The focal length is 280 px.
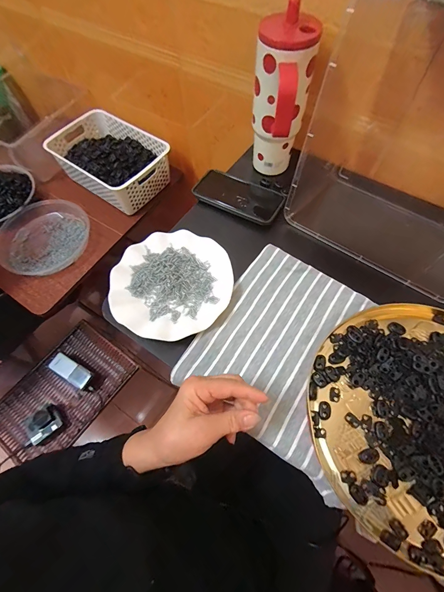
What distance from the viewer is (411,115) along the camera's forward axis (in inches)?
17.14

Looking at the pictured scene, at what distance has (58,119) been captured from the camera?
83.4 centimetres

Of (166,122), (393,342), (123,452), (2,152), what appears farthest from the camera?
(2,152)

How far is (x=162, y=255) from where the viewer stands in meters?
0.46

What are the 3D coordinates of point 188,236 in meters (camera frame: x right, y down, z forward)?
(-0.055, -0.100, 0.474)

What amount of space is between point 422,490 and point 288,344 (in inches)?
8.46

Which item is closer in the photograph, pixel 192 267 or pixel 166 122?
pixel 192 267

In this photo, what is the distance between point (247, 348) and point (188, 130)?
2.117 feet

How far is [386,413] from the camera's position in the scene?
14.00 inches

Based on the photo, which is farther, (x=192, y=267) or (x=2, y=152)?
(x=2, y=152)

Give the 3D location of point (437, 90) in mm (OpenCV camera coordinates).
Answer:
(305, -290, 402)

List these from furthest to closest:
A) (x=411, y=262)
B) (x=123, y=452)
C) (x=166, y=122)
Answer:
1. (x=166, y=122)
2. (x=411, y=262)
3. (x=123, y=452)

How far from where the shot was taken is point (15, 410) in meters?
0.82

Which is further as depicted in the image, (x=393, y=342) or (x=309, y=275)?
(x=309, y=275)

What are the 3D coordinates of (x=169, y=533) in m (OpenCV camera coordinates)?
(-0.058, 0.261, 0.312)

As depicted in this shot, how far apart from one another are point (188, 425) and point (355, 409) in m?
0.22

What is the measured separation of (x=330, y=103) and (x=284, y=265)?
303 millimetres

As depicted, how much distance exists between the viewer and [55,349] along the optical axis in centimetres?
85.7

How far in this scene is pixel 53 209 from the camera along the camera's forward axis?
0.82 metres

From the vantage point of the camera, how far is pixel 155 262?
1.487 ft

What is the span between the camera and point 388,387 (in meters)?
0.36

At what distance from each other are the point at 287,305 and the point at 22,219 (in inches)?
30.80

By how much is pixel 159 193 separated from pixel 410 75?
624 millimetres
